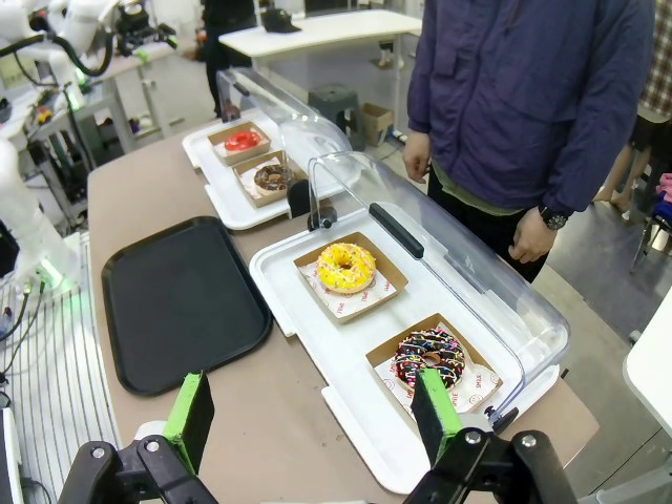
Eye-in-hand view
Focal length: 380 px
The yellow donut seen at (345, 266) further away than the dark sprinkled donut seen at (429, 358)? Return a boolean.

true

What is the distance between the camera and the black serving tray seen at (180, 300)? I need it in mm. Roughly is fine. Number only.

605

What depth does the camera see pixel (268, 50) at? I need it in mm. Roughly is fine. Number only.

1504

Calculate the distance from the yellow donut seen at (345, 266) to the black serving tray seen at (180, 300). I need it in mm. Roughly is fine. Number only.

287

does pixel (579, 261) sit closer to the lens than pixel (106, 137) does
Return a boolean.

true

